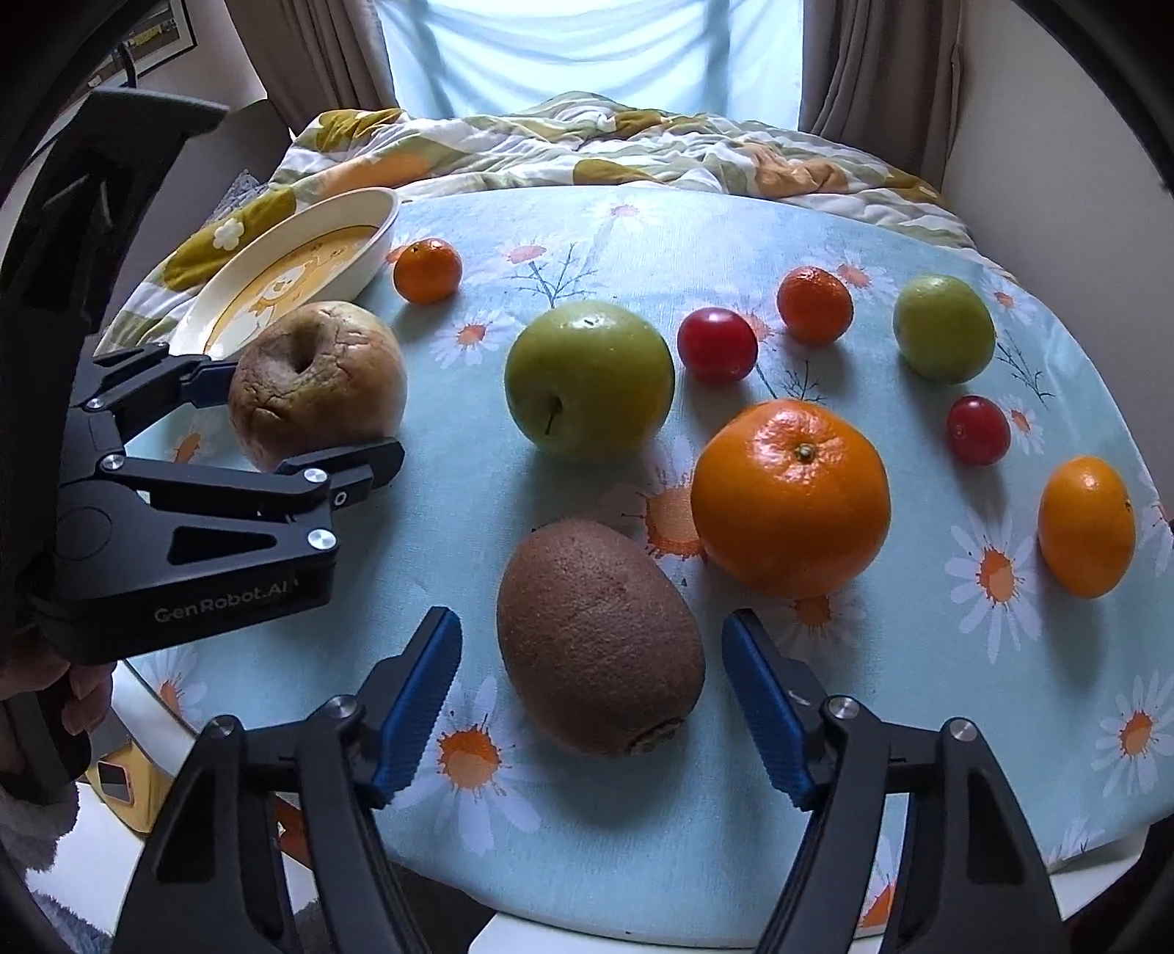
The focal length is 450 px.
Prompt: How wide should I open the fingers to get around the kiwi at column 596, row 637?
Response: 4.7 cm

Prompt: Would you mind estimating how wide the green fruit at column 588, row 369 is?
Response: 5.2 cm

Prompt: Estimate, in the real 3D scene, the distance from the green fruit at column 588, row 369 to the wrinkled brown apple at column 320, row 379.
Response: 8.7 cm

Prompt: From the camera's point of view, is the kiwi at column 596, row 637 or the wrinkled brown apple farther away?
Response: the wrinkled brown apple

